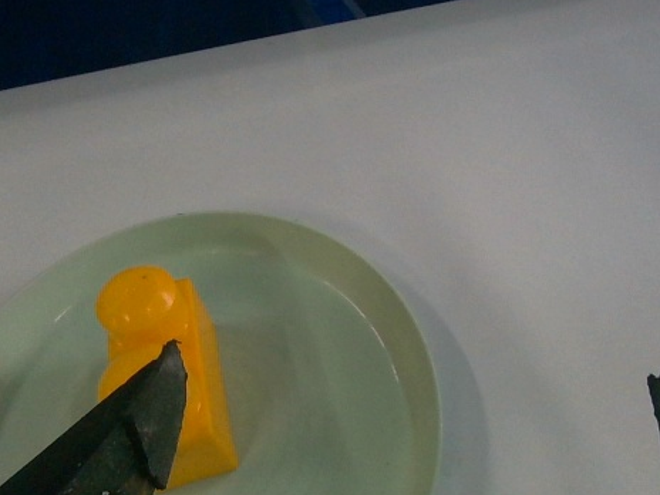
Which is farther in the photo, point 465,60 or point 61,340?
point 465,60

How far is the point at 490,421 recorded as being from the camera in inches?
8.35

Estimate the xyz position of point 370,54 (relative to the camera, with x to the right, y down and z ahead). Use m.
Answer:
(0.027, -0.126, 0.374)

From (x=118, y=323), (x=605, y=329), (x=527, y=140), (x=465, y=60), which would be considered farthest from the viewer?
(x=465, y=60)

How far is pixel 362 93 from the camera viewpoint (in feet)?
1.14

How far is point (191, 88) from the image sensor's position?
365 millimetres

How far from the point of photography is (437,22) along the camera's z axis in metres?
0.39

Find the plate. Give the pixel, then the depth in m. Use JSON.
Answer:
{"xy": [339, 369], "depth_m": 0.228}

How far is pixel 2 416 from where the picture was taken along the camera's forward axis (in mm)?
228

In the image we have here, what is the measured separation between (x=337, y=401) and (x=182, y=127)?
19.8 cm

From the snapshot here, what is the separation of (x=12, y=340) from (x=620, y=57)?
369mm

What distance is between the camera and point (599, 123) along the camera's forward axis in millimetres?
315

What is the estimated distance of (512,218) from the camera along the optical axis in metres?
0.28

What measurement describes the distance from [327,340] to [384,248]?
5.7cm

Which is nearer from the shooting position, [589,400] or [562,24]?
[589,400]

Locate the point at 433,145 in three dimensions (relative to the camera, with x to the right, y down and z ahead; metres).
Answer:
(0.057, -0.056, 0.313)

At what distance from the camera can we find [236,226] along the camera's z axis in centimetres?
26.3

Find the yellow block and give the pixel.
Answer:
(189, 380)

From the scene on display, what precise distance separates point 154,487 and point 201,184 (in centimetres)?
23.0
